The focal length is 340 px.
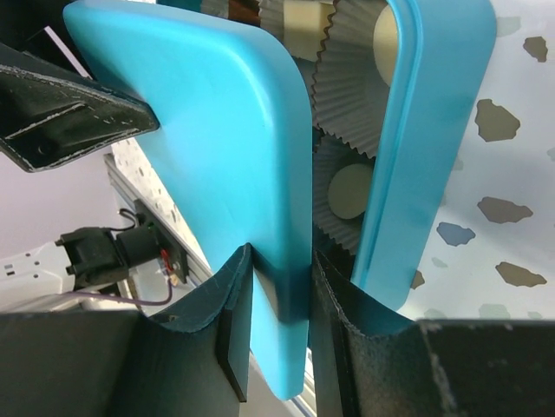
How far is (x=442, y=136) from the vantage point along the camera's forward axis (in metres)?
0.141

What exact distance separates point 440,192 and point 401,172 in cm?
4.4

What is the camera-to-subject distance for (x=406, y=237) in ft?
0.540

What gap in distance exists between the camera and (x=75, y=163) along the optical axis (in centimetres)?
72.1

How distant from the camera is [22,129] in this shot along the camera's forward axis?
17.8 cm

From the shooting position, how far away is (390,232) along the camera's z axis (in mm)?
152

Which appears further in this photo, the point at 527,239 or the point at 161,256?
the point at 161,256

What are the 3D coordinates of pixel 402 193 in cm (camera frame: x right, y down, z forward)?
(4.9, -0.9, 14.2)

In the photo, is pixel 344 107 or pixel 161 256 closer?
pixel 344 107

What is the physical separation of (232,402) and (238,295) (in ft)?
0.085

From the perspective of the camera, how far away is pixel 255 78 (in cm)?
8.8

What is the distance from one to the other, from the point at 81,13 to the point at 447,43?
0.175 m

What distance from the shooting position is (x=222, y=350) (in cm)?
6.6

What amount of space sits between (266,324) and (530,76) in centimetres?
14.3

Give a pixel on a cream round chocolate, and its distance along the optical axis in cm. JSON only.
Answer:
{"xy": [351, 191], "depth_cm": 19.3}

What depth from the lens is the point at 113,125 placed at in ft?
0.586

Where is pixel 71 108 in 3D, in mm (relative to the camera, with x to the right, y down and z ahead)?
(-108, -54, 172)

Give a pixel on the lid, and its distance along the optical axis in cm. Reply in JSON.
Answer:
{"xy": [234, 148], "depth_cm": 11.4}
